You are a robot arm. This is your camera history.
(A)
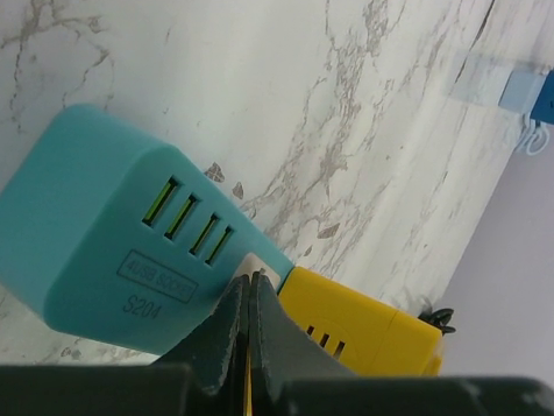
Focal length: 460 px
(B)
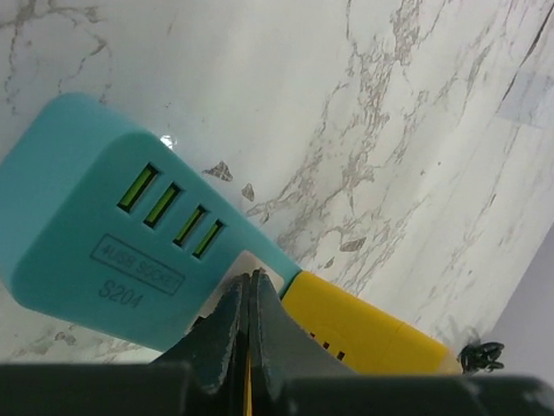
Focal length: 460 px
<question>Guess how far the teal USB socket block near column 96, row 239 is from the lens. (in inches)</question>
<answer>4.0</answer>
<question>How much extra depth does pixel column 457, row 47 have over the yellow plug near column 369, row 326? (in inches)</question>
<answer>4.1</answer>
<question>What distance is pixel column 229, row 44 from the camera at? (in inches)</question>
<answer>5.8</answer>
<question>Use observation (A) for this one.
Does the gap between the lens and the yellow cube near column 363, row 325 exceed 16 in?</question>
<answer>No.</answer>
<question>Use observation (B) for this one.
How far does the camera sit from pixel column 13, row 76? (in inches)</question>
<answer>4.1</answer>
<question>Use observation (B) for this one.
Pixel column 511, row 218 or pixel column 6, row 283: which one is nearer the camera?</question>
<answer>pixel column 6, row 283</answer>
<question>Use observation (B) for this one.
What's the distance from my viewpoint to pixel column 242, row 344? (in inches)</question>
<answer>3.6</answer>
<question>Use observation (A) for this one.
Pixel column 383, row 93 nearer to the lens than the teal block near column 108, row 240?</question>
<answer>No.</answer>
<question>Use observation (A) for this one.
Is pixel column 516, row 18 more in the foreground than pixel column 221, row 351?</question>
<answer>No.</answer>
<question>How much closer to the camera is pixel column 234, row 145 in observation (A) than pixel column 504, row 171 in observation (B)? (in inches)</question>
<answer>10.4</answer>
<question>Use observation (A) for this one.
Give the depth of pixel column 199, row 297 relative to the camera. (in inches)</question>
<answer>5.3</answer>
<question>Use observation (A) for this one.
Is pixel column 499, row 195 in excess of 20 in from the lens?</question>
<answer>Yes.</answer>
